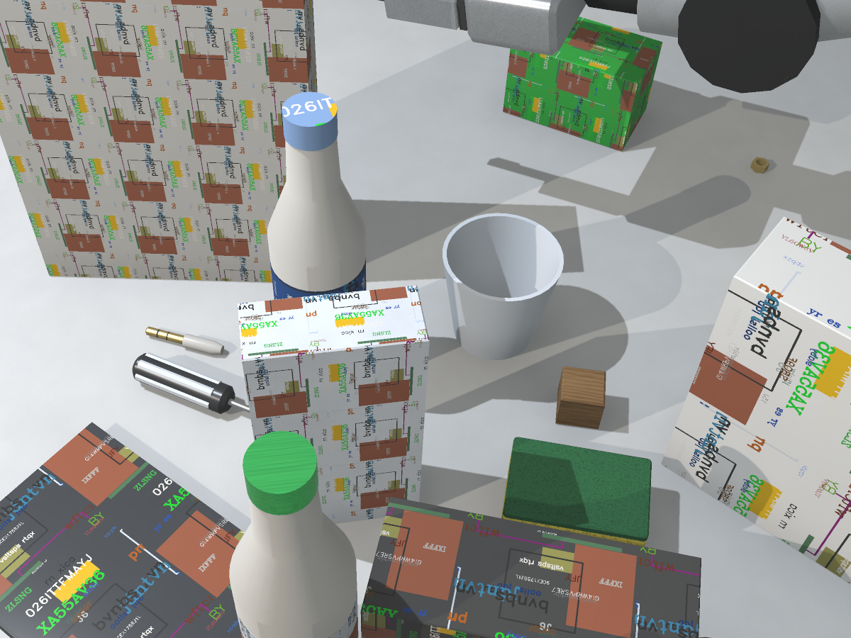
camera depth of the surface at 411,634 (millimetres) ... 544
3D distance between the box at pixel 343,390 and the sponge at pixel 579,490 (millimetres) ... 180
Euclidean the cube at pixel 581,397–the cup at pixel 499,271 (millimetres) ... 123
